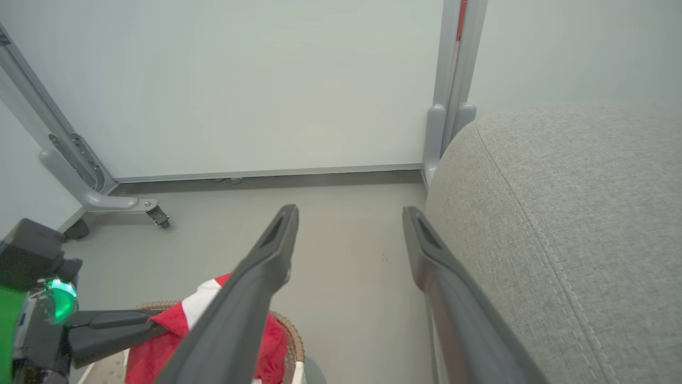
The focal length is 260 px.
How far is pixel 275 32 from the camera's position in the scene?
1.707 feet

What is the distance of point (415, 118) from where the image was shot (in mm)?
620

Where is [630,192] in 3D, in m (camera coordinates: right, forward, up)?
(0.205, 0.175, -0.001)

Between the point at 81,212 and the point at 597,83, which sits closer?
the point at 597,83

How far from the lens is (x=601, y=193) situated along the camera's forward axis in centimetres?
18.2

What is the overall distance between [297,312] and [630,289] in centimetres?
46.5

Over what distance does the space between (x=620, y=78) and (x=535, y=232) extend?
0.626 meters

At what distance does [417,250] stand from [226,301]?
0.059 metres

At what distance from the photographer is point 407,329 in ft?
1.469

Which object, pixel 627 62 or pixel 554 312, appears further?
pixel 627 62

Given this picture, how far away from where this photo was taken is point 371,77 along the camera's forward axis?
56.6 cm

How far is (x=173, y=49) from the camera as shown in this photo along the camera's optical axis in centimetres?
54.7

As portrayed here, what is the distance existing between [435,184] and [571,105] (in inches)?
7.06

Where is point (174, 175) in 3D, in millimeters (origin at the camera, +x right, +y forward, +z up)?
(-493, 765, 49)

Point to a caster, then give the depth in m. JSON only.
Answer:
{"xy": [161, 216], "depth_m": 0.677}

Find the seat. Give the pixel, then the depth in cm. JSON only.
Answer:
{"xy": [575, 213], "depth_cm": 18.1}

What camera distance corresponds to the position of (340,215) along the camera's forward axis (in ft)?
2.230

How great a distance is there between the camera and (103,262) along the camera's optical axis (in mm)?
639

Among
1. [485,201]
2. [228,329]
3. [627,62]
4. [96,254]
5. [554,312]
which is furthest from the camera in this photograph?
[96,254]
